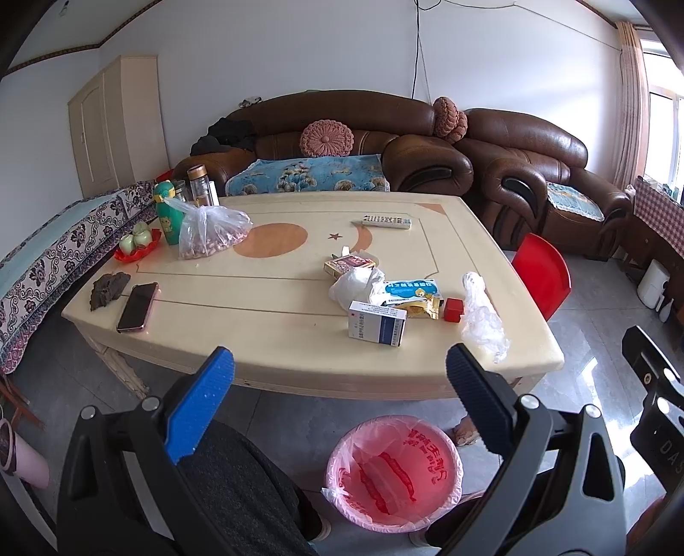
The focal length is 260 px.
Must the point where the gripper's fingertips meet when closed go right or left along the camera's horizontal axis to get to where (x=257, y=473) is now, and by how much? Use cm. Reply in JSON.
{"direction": "left", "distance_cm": 12.1}

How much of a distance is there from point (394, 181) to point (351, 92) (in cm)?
96.2

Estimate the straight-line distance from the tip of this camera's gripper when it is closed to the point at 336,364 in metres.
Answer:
0.271

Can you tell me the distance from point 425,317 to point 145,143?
293.8 cm

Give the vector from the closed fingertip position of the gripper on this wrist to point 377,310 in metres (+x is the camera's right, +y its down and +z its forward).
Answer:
(0.052, 0.016, 0.255)

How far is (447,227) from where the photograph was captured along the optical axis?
0.743m

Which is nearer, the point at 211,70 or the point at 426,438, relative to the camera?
the point at 426,438

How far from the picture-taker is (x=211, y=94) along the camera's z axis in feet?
5.941

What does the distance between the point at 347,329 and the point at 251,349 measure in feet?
0.544

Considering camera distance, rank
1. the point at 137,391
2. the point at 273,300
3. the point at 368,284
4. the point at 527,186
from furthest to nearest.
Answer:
the point at 527,186
the point at 137,391
the point at 273,300
the point at 368,284

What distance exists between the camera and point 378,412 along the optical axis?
0.758 m

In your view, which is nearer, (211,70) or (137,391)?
(137,391)

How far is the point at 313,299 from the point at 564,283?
0.632m

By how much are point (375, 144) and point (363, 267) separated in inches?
57.93

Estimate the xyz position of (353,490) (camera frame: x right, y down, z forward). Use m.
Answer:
(0.027, 0.523, 0.484)

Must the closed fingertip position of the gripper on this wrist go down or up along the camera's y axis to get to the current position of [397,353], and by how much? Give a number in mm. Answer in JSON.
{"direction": "down", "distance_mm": 87}

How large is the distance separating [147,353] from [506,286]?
799 mm

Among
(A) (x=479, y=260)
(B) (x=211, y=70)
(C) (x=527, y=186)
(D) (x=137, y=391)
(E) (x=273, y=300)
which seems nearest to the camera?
(E) (x=273, y=300)

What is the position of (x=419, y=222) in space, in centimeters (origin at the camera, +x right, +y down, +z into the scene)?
(23.3, -16.3, 76.6)

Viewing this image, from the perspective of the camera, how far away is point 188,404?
0.234ft

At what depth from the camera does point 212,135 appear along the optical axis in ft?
5.229

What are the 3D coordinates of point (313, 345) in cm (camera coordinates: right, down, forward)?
(-4.7, 11.3, 41.5)

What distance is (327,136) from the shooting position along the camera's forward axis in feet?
5.308

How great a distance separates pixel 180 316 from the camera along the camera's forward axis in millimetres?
466

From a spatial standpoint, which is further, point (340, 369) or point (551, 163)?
point (551, 163)

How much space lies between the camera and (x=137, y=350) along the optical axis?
0.429 metres

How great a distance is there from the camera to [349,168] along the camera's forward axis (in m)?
1.418
